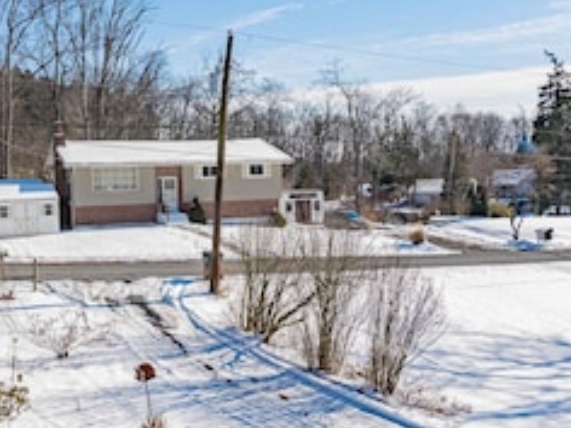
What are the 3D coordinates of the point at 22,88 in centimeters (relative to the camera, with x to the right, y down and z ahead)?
(-1828, -872, 4476)

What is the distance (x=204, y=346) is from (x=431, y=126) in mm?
56740

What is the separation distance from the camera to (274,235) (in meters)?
15.3

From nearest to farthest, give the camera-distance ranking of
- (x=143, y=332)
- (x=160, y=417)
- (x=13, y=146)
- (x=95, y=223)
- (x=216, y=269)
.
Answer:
(x=160, y=417) < (x=143, y=332) < (x=216, y=269) < (x=95, y=223) < (x=13, y=146)

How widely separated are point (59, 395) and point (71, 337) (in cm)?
233

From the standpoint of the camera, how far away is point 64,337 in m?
14.1

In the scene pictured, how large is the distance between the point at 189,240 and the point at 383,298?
1517cm

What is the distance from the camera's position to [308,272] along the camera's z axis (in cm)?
1381

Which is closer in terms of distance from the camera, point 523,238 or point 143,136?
point 523,238

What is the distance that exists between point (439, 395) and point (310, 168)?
136ft

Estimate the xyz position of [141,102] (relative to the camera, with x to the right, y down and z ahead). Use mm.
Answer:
(-10465, -7964, 47366)

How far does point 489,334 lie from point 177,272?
893 centimetres

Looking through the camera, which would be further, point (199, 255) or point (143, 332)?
point (199, 255)

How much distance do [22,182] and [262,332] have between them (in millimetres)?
18250

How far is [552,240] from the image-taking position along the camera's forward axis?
34.2 metres

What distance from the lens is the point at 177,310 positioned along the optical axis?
16.9 meters

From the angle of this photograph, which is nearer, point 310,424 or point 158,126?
point 310,424

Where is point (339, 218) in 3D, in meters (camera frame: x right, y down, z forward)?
(2.52, 0.20, 35.63)

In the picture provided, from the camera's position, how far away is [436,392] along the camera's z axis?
44.1ft

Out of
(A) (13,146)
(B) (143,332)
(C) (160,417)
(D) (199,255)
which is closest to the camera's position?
(C) (160,417)

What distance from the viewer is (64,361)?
13.1 metres

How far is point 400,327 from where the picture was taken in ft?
41.2

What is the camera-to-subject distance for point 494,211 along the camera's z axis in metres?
44.1
